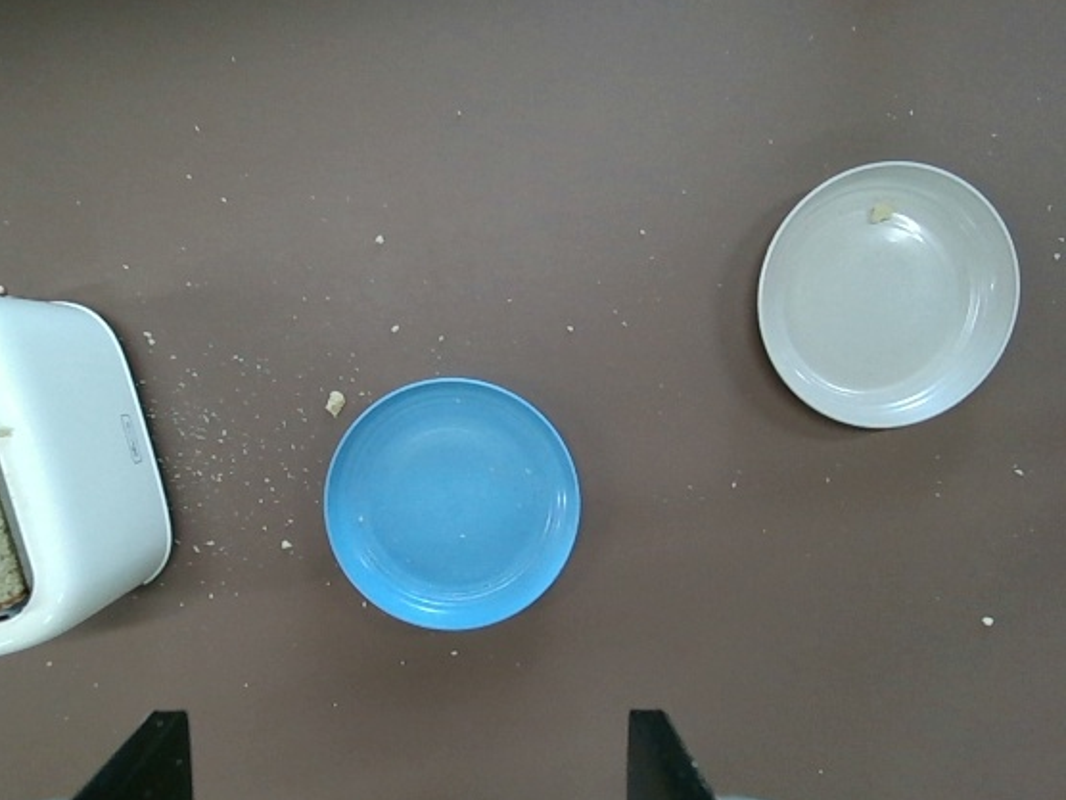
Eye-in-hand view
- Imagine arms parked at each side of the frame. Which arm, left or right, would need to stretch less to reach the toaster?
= left
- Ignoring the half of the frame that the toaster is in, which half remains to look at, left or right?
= right
